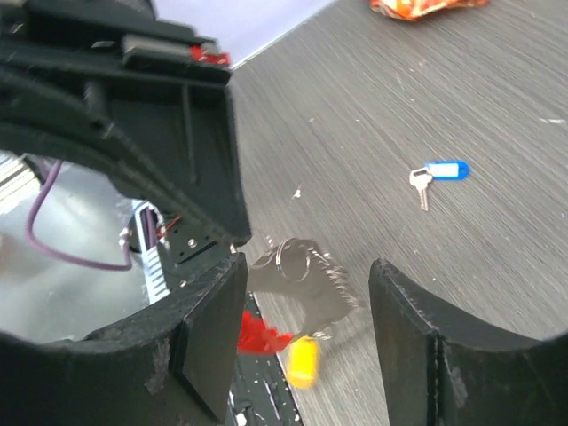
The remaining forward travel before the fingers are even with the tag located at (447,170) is 22.2cm.
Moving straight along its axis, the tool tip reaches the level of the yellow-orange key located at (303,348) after 4.9cm.
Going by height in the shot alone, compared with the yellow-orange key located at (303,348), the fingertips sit higher.
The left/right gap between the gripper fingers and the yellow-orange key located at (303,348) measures 0.6cm left.
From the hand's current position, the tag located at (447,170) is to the right.
